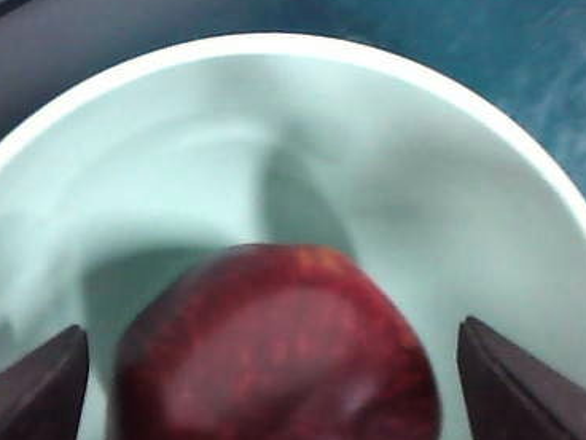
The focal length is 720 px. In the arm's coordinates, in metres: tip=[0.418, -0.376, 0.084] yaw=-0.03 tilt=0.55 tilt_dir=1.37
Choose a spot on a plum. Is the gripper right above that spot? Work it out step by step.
Plum: pixel (279, 415)
Spot straight below the gripper: (282, 342)
Offset right in the image ≈ -0.003 m
Offset up in the image ≈ -0.009 m
Image right, in the arm's axes = (cos(yaw), sin(yaw)) = (cos(-0.03), sin(-0.03)) = (1.000, -0.030)
Image up, in the arm's axes = (-sin(yaw), cos(yaw)) = (0.030, 1.000)
Move = offset right · image right + offset up · image up = -0.003 · (1.000, -0.030) + (-0.009) · (0.030, 1.000) = (-0.003, -0.009) m
Goal = tip + move = (0.418, -0.376) + (-0.003, -0.009) = (0.415, -0.385) m
Distance to move = √((-0.003)² + (-0.009)²) = 0.009 m
Lined up (within 0.02 m)? 0.009 < 0.02, so yes
